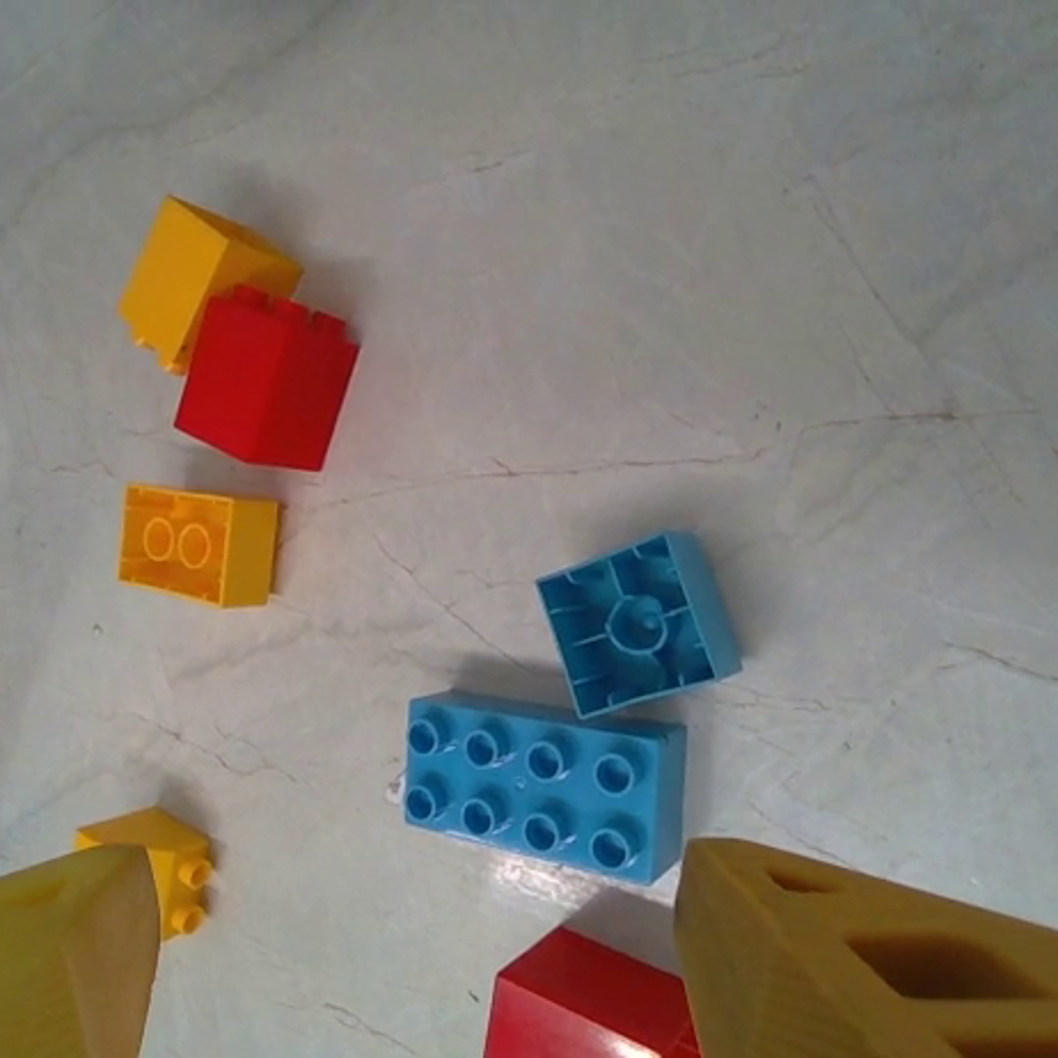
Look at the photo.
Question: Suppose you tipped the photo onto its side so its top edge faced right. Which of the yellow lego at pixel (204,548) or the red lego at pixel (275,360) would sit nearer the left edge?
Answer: the yellow lego

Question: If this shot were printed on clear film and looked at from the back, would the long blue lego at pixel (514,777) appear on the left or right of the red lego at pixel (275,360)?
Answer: left

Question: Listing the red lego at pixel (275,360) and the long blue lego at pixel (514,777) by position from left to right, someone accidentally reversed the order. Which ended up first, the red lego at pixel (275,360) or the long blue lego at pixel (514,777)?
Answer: the long blue lego

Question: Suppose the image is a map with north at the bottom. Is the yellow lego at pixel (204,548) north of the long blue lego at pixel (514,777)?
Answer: no

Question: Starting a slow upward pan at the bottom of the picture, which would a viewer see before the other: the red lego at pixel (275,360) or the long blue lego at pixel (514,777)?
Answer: the long blue lego

